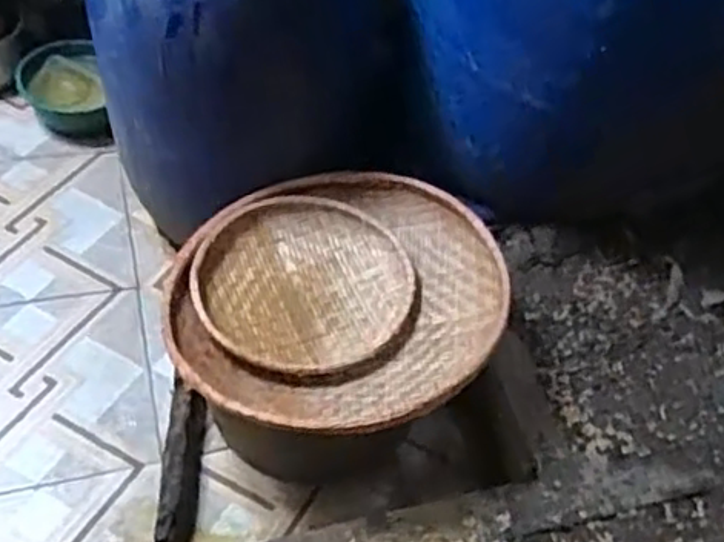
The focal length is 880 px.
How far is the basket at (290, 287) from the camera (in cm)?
151.8
